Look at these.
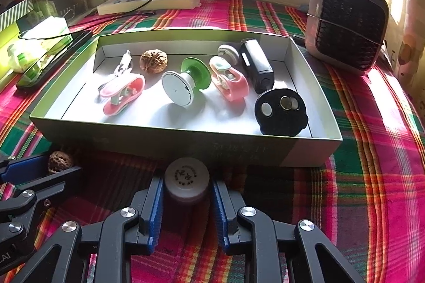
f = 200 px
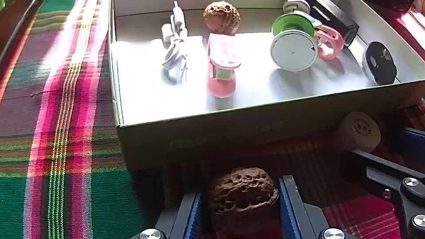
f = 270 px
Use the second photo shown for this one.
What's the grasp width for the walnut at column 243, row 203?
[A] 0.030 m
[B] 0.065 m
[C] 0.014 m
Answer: A
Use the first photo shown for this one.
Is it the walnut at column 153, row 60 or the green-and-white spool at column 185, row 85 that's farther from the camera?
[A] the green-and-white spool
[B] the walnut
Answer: B
